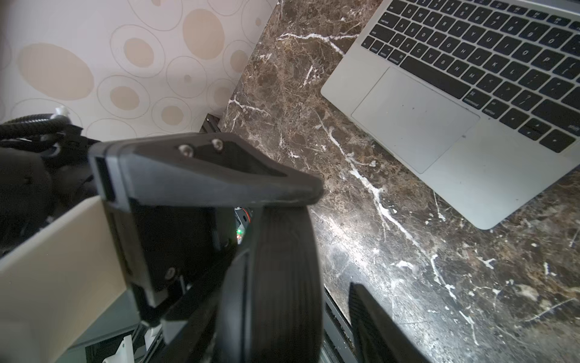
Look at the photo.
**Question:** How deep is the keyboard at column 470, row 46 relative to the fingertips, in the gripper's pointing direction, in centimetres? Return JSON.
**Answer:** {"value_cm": 23}

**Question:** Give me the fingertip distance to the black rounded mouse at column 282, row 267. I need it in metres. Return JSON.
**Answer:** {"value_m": 0.04}

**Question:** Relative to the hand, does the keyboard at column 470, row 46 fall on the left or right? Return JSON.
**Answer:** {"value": "right"}

